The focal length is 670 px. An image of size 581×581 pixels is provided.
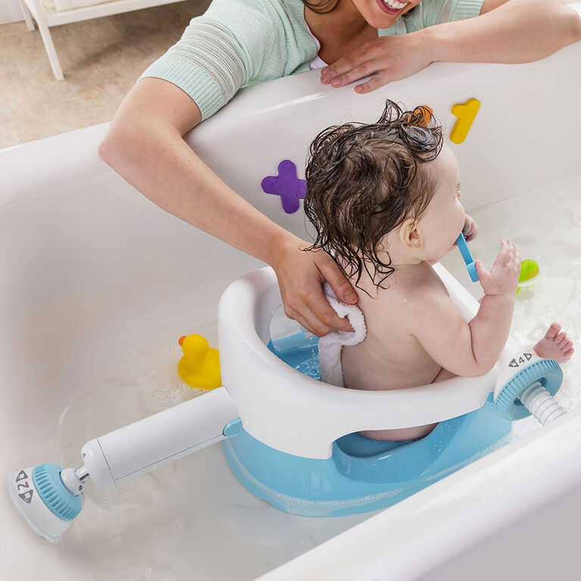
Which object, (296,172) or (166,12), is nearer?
(296,172)

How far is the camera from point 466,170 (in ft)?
4.55

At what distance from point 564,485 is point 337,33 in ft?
2.86

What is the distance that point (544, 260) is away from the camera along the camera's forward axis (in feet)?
4.58

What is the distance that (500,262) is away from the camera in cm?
82

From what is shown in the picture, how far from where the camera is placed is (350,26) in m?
1.21

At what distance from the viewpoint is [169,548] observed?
0.99m

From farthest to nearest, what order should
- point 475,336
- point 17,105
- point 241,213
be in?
1. point 17,105
2. point 241,213
3. point 475,336

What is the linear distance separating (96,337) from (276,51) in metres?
0.60

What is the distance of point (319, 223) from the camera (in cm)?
84

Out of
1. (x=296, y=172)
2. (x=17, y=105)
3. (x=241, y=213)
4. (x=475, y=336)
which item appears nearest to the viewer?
(x=475, y=336)

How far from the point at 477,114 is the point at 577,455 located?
2.67 feet

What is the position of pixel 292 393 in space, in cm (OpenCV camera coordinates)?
(0, 13, 83)

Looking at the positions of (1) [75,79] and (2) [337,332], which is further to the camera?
(1) [75,79]

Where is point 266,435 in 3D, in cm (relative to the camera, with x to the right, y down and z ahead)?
(-3, 20, 91)

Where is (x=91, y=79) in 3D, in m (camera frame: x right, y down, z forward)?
(-0.68, -0.72, 2.30)

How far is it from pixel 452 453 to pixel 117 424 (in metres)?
0.56

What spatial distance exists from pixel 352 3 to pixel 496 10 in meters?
0.29

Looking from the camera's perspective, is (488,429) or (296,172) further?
(296,172)

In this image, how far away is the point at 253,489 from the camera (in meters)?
1.04

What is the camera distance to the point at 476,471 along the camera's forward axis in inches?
26.4

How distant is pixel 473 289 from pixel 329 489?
1.90 feet

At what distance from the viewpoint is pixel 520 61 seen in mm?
1264
